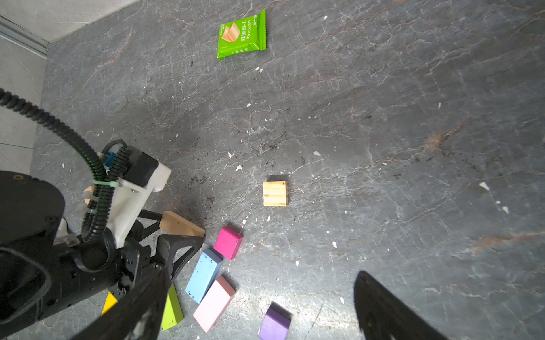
1. For a two-finger grasp, how wide is the small tan cube in metres?
0.031 meters
2. how far is it the green snack packet seen at [242, 35] to the small tan cube seen at [275, 193]
Give it in metres.
0.227 meters
3. Width of the green snack packet please. Give it in metres.
0.048 meters
4. Work out how long the green snack packet is. Give it in metres.
0.076 meters
5. In this image, which is closer: the green snack packet or the small tan cube?
the small tan cube
